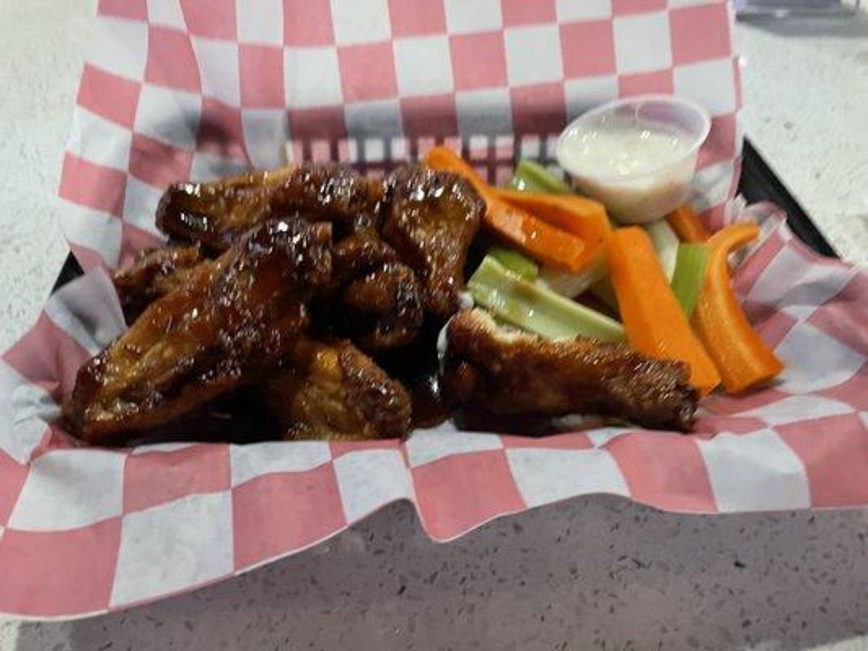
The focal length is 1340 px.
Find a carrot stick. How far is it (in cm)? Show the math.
Location: (730, 318)
Endpoints: (718, 231), (741, 389)
Span in pixels = sqrt((741 - 718)**2 + (389 - 231)**2) = 160 px
Real span ~ 5.8 cm
Depth = focal length * real span / span in pixels = 1340 * 5.8 / 160 = 48.6 cm
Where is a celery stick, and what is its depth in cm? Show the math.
Location: (538, 306)
Endpoints: (469, 280), (622, 339)
Span in pixels = sqrt((622 - 469)**2 + (339 - 280)**2) = 164 px
Real span ~ 6.1 cm
Depth = focal length * real span / span in pixels = 1340 * 6.1 / 164 = 49.8 cm
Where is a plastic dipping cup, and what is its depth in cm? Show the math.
Location: (635, 153)
Endpoints: (567, 171), (707, 135)
Span in pixels = sqrt((707 - 567)**2 + (171 - 135)**2) = 145 px
Real span ~ 5.8 cm
Depth = focal length * real span / span in pixels = 1340 * 5.8 / 145 = 53.6 cm
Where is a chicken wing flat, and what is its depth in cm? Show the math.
Location: (204, 334)
Endpoints: (77, 432), (328, 240)
Span in pixels = sqrt((328 - 77)**2 + (432 - 240)**2) = 316 px
Real span ~ 10.4 cm
Depth = focal length * real span / span in pixels = 1340 * 10.4 / 316 = 44.1 cm
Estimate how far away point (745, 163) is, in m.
0.57
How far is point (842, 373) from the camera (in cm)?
46.3
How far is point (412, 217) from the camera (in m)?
0.49
